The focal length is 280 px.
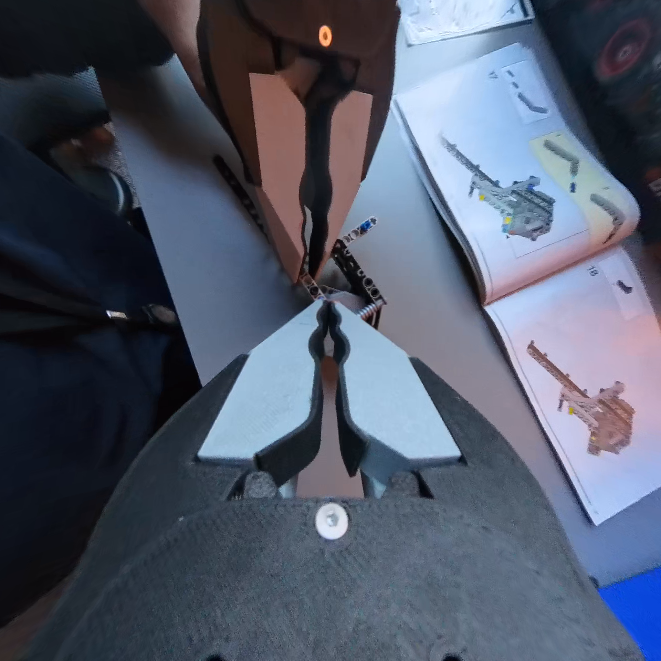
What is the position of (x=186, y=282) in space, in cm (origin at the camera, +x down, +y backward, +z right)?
(-3.8, -22.1, -11.4)

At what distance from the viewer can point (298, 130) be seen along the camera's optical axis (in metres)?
0.129

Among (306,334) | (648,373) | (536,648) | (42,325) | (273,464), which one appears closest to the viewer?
(536,648)

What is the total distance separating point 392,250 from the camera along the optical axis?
0.227m

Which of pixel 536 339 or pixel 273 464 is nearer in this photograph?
pixel 273 464

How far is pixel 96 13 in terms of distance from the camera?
18.3 centimetres

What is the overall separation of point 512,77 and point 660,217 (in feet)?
0.536

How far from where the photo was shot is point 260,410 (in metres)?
0.076

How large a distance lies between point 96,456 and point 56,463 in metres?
0.027

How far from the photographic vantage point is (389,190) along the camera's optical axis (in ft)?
0.751

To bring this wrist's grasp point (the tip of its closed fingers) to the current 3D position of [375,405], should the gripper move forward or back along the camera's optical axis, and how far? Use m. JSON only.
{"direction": "back", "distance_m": 0.075}

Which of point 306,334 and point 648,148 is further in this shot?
point 648,148

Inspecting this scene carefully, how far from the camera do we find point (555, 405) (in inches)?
8.86

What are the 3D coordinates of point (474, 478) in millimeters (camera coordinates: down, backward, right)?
(32, -61, 32)

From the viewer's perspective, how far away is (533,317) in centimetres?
22.4

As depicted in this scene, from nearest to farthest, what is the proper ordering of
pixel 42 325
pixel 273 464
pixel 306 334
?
1. pixel 273 464
2. pixel 306 334
3. pixel 42 325

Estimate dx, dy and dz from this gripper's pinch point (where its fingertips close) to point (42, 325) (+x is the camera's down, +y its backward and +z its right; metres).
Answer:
(0.011, -0.031, -0.191)

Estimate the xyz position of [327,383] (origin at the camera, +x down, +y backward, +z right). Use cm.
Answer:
(4.2, -22.1, -0.2)

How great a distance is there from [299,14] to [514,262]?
7.72 inches

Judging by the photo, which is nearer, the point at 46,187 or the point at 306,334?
the point at 306,334

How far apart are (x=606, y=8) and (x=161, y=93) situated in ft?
1.096

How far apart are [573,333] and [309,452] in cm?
25.4

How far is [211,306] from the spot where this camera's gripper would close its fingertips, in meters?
0.117

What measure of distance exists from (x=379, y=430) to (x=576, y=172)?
0.912 ft

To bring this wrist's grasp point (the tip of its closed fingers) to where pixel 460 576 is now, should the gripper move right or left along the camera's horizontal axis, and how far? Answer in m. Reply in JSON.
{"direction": "right", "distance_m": 0.021}

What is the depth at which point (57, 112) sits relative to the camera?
295mm

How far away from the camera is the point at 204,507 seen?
0.181 feet
